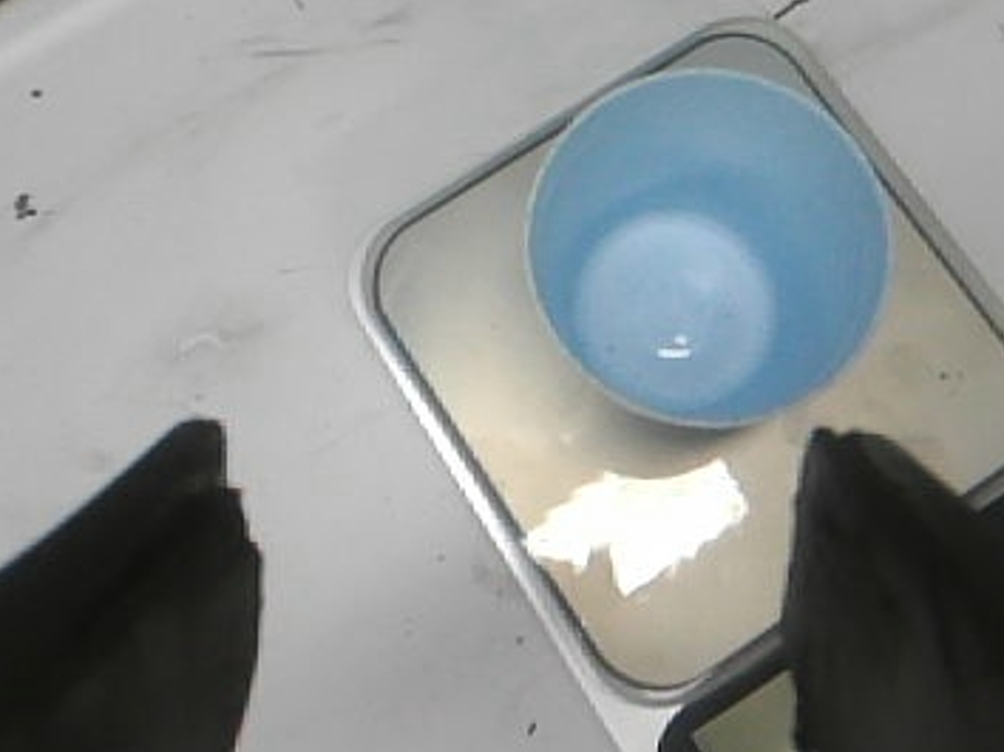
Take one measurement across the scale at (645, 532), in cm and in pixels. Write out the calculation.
Physical size ≈ 14.1 cm
Edges: (526, 592), (992, 298)
Size in the image = √((992 - 526)² + (592 - 298)²) = 551 px
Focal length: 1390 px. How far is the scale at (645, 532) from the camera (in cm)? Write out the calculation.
Depth = focal length · physical size / size in the image = 1390 · 14.1 / 551 = 35.6 cm
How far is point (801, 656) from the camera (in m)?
0.119
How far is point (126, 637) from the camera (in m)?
0.088
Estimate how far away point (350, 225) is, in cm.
40.7
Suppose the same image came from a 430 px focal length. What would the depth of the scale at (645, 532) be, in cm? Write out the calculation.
Depth = focal length · physical size / size in the image = 430 · 14.1 / 551 = 11.0 cm
